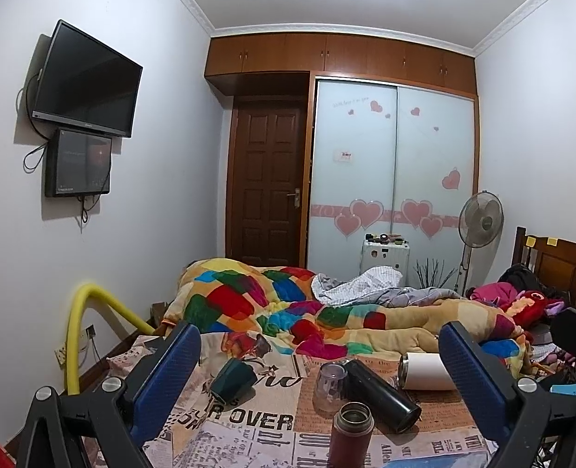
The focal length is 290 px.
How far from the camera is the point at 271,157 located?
301.9cm

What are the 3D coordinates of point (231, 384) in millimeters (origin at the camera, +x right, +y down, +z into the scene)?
(-117, 289, 493)

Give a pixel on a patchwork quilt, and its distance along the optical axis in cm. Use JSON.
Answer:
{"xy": [300, 310], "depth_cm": 109.6}

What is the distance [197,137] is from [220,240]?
48.22 inches

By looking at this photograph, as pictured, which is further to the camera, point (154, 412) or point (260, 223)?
point (260, 223)

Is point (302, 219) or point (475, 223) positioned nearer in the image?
point (475, 223)

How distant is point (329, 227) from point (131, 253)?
1.580 meters

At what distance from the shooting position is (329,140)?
2.327 meters

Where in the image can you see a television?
[86, 81]

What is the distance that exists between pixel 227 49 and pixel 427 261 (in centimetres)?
272.8

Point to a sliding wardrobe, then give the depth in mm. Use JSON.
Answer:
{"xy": [393, 175], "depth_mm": 2274}

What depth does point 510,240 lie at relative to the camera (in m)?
1.610

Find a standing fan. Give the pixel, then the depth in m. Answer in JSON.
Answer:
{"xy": [481, 221], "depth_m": 1.696}

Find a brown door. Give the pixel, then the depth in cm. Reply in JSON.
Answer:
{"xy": [268, 185], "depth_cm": 305.9}

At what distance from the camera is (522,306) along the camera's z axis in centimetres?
92.1

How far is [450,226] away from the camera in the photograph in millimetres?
2228

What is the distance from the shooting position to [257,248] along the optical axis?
124.66 inches

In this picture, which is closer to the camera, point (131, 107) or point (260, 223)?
point (131, 107)

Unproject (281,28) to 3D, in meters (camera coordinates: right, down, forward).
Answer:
(-0.122, -1.924, 2.171)

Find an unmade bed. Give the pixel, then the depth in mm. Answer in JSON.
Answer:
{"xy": [565, 263], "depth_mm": 948}

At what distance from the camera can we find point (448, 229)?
2.233 metres

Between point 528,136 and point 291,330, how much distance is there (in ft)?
6.357

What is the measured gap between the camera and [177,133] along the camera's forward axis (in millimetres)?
2089
